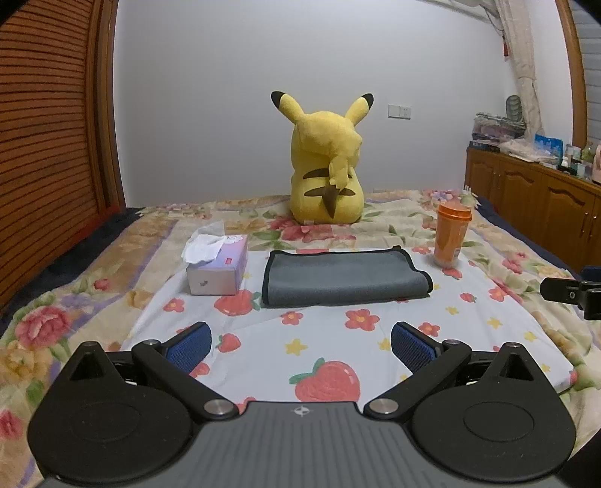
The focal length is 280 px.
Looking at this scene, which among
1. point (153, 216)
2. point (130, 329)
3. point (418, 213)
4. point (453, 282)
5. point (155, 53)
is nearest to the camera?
point (130, 329)

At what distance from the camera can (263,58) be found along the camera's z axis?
143.7 cm

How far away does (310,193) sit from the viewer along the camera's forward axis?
82.8 cm

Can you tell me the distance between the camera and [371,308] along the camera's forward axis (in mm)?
451

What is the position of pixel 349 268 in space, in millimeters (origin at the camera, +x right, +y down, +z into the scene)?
(92, 19, 560)

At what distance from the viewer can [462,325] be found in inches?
15.55

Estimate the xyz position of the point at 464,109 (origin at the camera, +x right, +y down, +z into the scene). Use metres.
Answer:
(1.206, -1.130, 1.623)

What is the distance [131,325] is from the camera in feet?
1.36

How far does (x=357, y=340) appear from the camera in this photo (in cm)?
38.2

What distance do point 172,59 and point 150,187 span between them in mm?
940

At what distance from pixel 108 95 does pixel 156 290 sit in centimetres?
176.7

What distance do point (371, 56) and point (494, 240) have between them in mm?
1483

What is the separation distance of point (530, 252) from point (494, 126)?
4.345ft

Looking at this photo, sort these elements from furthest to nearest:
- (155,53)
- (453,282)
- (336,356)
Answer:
(155,53) → (453,282) → (336,356)

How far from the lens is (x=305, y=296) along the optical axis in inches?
18.04

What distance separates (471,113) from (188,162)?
6.923ft

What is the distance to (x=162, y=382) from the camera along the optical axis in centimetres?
6.9

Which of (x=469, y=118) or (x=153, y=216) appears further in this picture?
(x=469, y=118)

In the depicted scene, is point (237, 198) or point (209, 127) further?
point (237, 198)

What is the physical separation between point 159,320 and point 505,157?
195.4 centimetres

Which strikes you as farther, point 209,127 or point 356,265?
point 209,127

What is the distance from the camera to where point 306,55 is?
1449 mm

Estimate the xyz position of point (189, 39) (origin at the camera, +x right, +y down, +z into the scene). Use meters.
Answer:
(-0.757, -1.455, 1.299)
